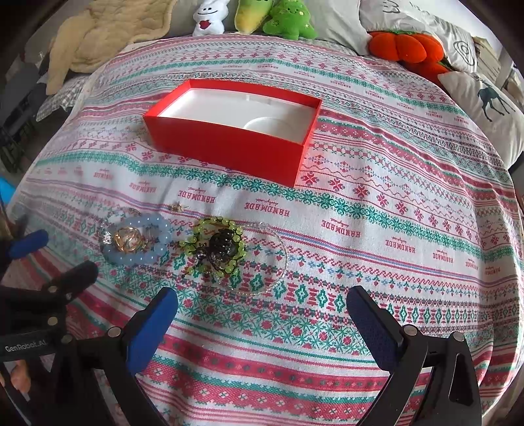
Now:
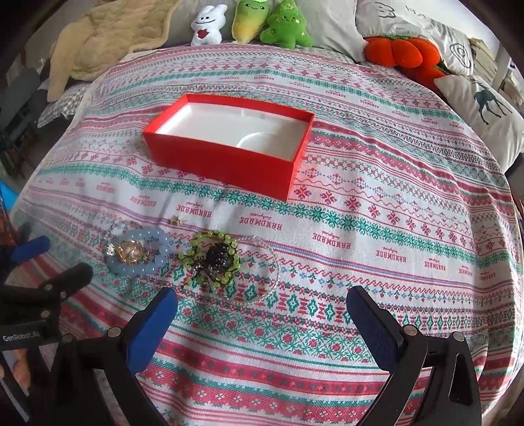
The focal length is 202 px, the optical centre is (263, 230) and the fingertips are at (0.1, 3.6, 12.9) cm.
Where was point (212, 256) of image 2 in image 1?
[216, 243]
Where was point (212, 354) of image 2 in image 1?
[215, 349]
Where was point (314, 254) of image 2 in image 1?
[323, 242]
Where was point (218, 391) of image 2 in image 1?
[222, 389]
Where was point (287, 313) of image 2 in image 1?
[295, 304]
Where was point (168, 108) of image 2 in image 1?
[170, 93]
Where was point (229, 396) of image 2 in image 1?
[233, 394]
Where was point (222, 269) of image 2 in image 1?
[226, 257]
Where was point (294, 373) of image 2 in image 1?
[303, 368]
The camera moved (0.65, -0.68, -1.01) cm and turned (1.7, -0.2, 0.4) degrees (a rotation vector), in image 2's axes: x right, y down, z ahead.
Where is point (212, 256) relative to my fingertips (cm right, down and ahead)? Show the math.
In image 1: (216, 243)
Lens distortion: small
Without the rotation = (216, 243) rotated by (-1.7, 0.2, -0.4) degrees = (217, 249)
Shift in y = 249 - 256 = -7 px, too small to triangulate
Estimated depth ≈ 16.9 cm
Right of the camera = (x - centre x) × depth / focal length = (212 - 263) × 16.9 / 202 = -4.3 cm
Down from the camera = (y - centre y) × depth / focal length = (256 - 230) × 16.9 / 202 = 2.2 cm
Offset = (right, down, depth) - fingertips = (-4.3, 2.2, 16.9) - (0.1, 3.6, 12.9) = (-4.4, -1.4, 4.0) cm
Would the fingertips close on that exact spot? no
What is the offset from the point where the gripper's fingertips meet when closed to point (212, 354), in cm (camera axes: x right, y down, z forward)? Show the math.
In image 1: (215, 349)
Lens distortion: too large to triangulate
Estimated depth ≈ 12.8 cm
Right of the camera ≈ -3.8 cm
Down from the camera ≈ 9.3 cm
Offset = (right, down, depth) - fingertips = (-3.8, 9.3, 12.8) - (0.1, 3.6, 12.9) = (-3.9, 5.7, -0.1) cm
Would the fingertips close on that exact spot? no
